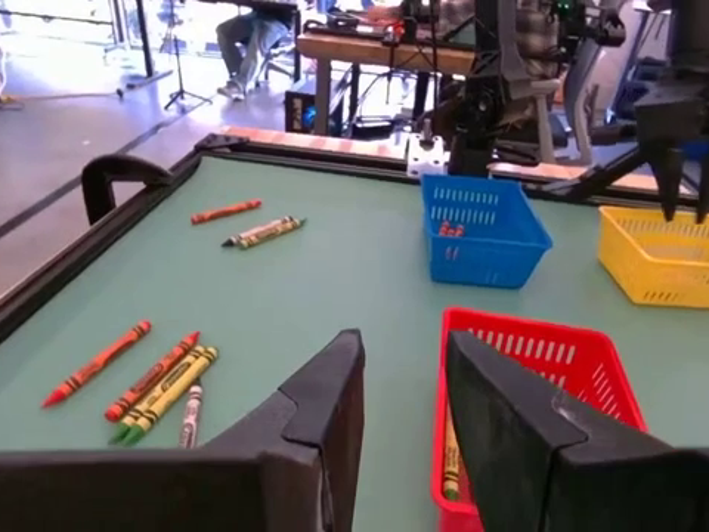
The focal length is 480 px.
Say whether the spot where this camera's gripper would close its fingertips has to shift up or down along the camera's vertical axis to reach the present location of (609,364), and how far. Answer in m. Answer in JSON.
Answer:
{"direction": "down", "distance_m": 0.044}

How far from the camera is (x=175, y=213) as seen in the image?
1.821 feet

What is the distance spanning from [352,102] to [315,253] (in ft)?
7.995

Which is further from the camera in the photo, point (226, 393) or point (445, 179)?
point (445, 179)

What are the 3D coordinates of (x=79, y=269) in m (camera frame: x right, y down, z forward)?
(-0.253, 0.003, 0.440)

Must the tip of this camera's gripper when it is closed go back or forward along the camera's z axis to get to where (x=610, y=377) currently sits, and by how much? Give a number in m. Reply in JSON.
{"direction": "forward", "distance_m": 0.192}

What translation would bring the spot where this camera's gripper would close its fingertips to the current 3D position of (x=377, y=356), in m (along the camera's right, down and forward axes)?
(0.007, 0.052, 0.270)

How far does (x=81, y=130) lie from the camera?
3271 millimetres

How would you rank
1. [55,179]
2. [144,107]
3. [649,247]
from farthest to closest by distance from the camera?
1. [144,107]
2. [55,179]
3. [649,247]

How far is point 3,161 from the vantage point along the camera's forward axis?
274.1cm

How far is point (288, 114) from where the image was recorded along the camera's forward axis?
2.480m

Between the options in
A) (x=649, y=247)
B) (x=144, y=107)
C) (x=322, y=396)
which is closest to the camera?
(x=322, y=396)

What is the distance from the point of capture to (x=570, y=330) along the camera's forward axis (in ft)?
1.076

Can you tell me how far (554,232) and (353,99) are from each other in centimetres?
237.1

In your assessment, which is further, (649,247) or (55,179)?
(55,179)

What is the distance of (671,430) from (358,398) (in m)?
0.345

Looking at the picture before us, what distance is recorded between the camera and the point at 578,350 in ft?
1.083

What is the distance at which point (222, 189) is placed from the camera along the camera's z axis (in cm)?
61.3

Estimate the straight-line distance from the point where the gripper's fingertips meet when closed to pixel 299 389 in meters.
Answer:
0.039

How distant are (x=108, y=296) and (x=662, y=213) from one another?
0.566m

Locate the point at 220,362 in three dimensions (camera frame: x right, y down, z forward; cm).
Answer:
(-10.1, 7.3, 36.2)

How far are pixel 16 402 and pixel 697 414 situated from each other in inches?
18.96

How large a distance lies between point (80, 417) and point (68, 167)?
2.900 metres

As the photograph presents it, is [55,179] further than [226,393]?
Yes

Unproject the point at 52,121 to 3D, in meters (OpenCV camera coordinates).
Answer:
(-2.136, -1.019, 3.386)

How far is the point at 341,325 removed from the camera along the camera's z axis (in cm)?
40.8

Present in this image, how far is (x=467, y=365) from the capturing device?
8.8cm
